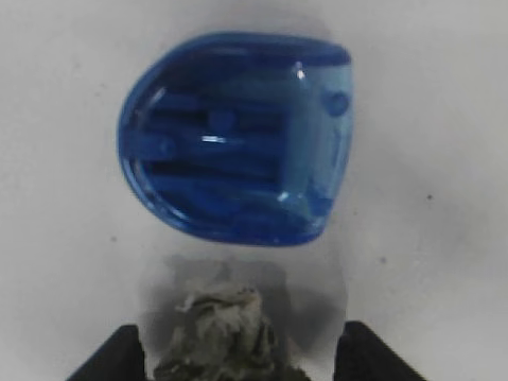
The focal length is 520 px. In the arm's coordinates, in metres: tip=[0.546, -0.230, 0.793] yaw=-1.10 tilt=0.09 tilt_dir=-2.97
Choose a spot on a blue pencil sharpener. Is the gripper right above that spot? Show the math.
Blue pencil sharpener: at (234, 139)
Where the gripper would land: (236, 338)
Gap right in the picture ≈ 0.000 m
Gap up in the picture ≈ 0.051 m
Picture right, in the arm's axes = (cos(yaw), sin(yaw)) = (cos(-1.10), sin(-1.10)) = (0.454, -0.891)
Picture up, in the arm's axes = (-sin(yaw), cos(yaw)) = (0.891, 0.454)
Move = gap right × picture right + gap up × picture up = 0.000 × (0.454, -0.891) + 0.051 × (0.891, 0.454) = (0.045, 0.023) m
New position = tip + move = (0.546, -0.230) + (0.045, 0.023) = (0.591, -0.207) m
Length of the move = √(0.045² + 0.023²) = 0.051 m
Lined up (within 0.02 m)? 0.051 ≥ 0.02, so no
